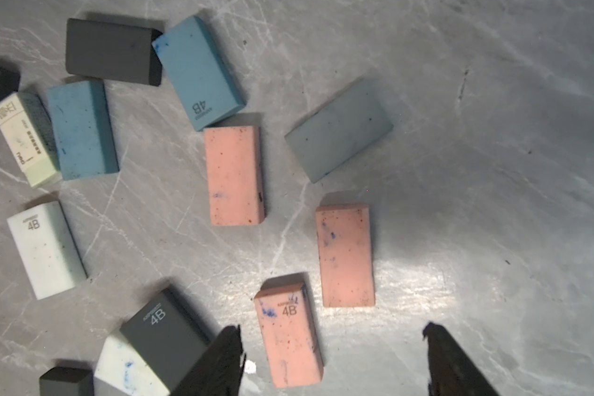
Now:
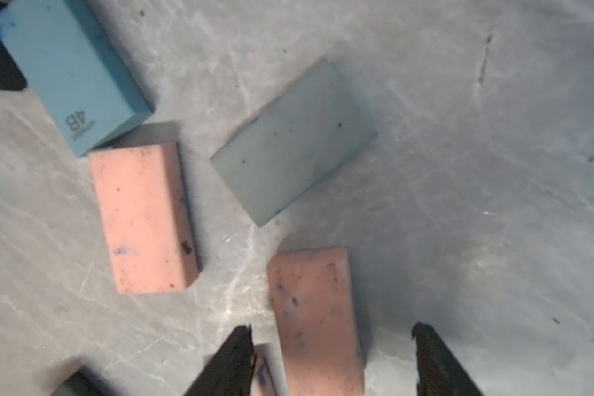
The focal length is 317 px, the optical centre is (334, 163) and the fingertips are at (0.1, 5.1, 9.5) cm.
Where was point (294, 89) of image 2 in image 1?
[342, 96]
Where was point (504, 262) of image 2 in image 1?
[473, 219]
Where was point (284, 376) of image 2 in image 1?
[319, 292]
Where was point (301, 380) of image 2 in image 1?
[332, 292]
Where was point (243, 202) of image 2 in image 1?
[304, 166]
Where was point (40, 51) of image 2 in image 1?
[181, 62]
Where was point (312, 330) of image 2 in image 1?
[343, 256]
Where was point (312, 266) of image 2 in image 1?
[346, 211]
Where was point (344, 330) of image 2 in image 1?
[364, 257]
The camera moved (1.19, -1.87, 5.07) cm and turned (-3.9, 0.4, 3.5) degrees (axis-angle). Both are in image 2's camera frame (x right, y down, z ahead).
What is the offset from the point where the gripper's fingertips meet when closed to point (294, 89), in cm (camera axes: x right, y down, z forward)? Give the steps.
Same point in image 1: (342, 96)
Lens distortion: small
Corrected for the turn = (342, 96) rotated by (3.9, -0.4, -3.5) degrees = (335, 73)
Disparity in x = 335 − 294 = 41 px
Pixels from centre = 335 − 334 = 1 px
Depth = (focal length × move right − pixels from centre × move ahead) ÷ disparity = (317 × 1.19 − 1 × 5.07) ÷ 41 = (377.23 − 5.07) ÷ 41 = 372.16 ÷ 41 = 9.1 cm
Right of the camera = (x − centre x) × depth ÷ focal length = (294 − 334) × 9.1 ÷ 317 = -1.1 cm
Down from the camera = (y − centre y) × depth ÷ focal length = (89 − 163) × 9.1 ÷ 317 = -2.1 cm
Offset = (right, down, depth) − fingertips = (-1.1, -2.1, 9.1) − (0.1, 5.1, 9.5) = (-1.2, -7.2, -0.4) cm
Between the fingers? no
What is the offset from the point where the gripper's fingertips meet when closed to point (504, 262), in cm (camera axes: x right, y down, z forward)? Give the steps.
Same point in image 1: (473, 219)
Lens distortion: small
Corrected for the turn = (473, 219) rotated by (3.9, -0.4, -3.5) degrees = (472, 188)
Disparity in y = 188 − 262 = -74 px
Pixels from centre = 188 − 163 = 25 px
Depth = (focal length × move down − pixels from centre × move ahead) ÷ disparity = (317 × (-1.87) − 25 × 5.07) ÷ (-74) = (-592.79 − 126.75) ÷ (-74) = -719.54 ÷ (-74) = 9.7 cm
Right of the camera ≈ 5.3 cm
Down from the camera ≈ 2.8 cm
Offset = (right, down, depth) − fingertips = (5.3, 2.8, 9.7) − (0.1, 5.1, 9.5) = (5.2, -2.3, 0.2) cm
Between the fingers? no
